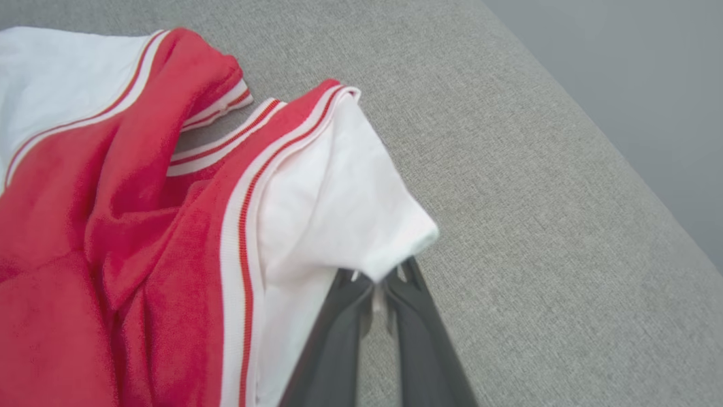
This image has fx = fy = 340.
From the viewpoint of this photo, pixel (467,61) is 24.8 centimetres away.
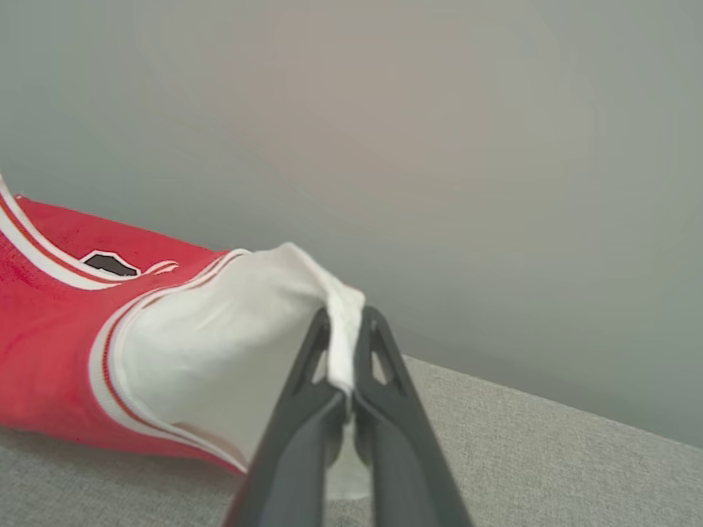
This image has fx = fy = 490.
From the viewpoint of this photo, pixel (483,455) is 26.6 centimetres away.
